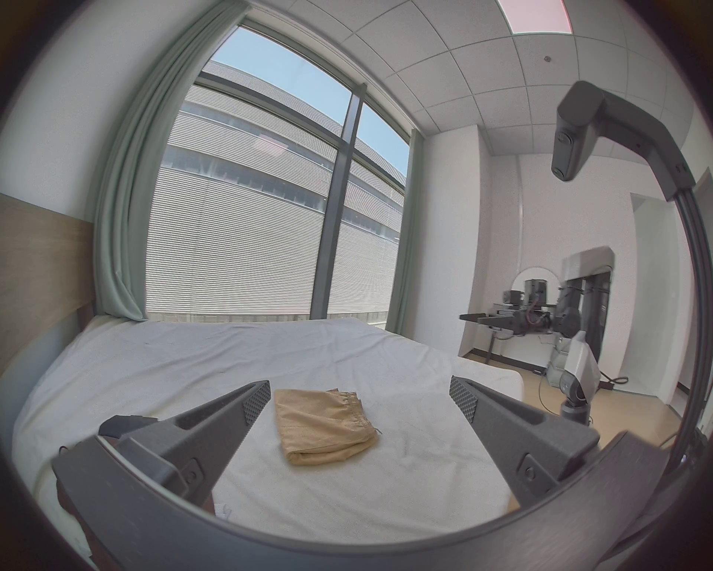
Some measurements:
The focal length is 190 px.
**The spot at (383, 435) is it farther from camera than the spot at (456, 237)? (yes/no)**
No

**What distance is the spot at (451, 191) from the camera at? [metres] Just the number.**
2.00

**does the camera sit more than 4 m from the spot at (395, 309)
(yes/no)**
No

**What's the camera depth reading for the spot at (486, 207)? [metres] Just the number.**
2.01

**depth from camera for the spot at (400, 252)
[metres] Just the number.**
2.19

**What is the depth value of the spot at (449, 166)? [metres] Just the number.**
2.03

